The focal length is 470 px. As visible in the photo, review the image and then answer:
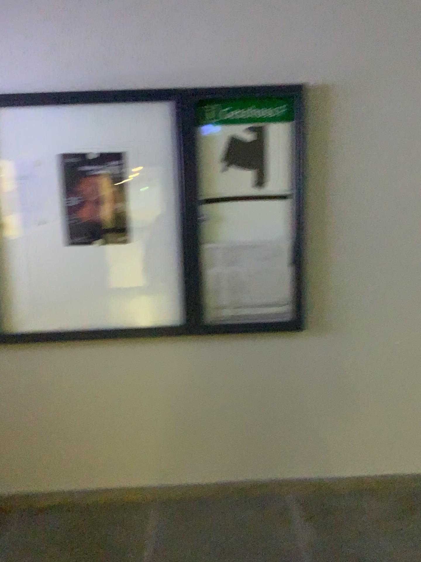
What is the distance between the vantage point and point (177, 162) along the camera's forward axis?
2.15 m

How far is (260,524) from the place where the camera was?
215cm

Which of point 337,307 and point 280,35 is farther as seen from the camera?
point 337,307

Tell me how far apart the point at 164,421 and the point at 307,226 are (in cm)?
120

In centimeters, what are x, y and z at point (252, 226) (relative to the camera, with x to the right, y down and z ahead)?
(20, -23, 220)

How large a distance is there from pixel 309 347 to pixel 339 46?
140cm

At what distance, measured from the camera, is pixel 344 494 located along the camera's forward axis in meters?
2.34

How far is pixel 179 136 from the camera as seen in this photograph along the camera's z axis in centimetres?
212

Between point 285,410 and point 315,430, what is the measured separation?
19cm

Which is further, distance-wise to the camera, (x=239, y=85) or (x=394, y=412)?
(x=394, y=412)

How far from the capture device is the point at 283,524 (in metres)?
2.14

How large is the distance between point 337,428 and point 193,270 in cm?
111

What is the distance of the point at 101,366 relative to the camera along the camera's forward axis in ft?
7.58

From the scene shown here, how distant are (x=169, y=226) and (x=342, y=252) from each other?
838 millimetres

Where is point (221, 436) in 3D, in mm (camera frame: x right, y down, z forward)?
(61, 827, 2379)

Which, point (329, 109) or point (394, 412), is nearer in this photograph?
point (329, 109)

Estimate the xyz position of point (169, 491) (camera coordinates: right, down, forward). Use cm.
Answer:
(-21, 111, 239)

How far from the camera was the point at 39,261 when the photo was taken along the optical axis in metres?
2.21

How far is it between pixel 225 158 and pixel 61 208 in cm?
80

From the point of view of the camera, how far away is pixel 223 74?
2.09 m

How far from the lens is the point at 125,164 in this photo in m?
2.15
